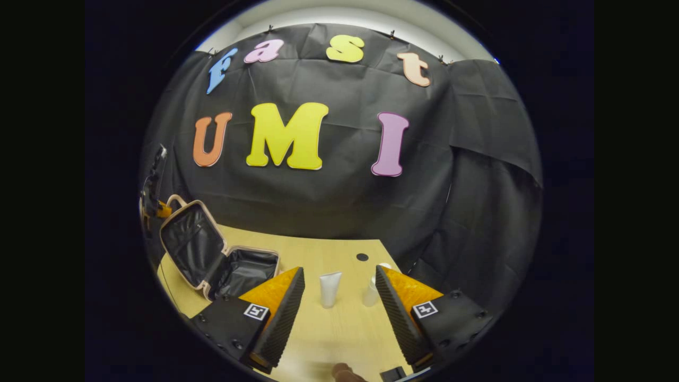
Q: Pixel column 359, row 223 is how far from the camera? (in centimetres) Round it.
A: 85
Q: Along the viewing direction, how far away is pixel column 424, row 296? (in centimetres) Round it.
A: 9
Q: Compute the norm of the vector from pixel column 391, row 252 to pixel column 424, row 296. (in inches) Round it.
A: 37
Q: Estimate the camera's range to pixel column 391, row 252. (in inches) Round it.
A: 38
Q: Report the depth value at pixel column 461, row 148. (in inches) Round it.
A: 30
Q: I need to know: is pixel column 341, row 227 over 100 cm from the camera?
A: No
